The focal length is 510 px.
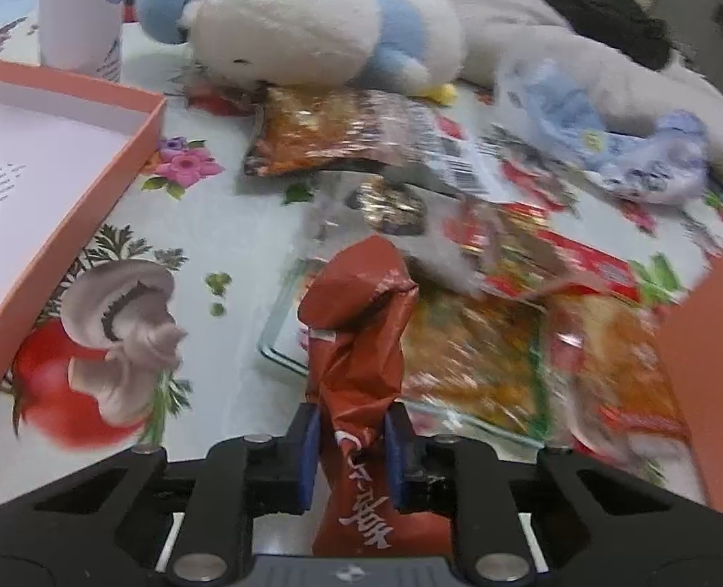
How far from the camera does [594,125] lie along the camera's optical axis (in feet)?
1.618

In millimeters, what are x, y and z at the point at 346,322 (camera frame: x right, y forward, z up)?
(-5, 168, -9)

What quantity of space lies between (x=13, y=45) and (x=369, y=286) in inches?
16.19

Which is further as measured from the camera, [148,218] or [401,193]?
[401,193]

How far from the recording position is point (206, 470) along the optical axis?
0.286 ft

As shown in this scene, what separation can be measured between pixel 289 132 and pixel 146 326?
6.38 inches

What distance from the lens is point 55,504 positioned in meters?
0.073

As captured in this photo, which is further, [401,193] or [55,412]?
[401,193]

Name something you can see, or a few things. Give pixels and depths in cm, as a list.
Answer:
- dark red packet (357,338): 16.8 cm

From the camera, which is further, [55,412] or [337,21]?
[337,21]

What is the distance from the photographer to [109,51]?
0.283m

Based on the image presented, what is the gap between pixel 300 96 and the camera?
335 mm

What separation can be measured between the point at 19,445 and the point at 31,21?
0.431 metres

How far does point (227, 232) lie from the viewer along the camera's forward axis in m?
0.269

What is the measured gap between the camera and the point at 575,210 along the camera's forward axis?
1.351 feet

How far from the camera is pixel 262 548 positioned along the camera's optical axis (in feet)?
0.550

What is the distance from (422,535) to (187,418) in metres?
0.108

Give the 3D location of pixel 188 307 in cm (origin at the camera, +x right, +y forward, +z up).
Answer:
(-8.1, 23.0, -0.7)
